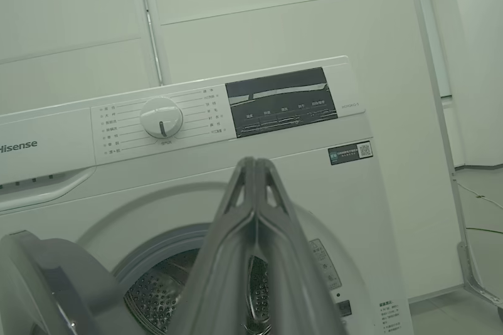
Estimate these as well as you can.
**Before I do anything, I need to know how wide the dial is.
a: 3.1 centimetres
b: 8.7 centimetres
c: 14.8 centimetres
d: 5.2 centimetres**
d: 5.2 centimetres

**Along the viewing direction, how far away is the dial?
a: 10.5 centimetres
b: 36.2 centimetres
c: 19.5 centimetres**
b: 36.2 centimetres

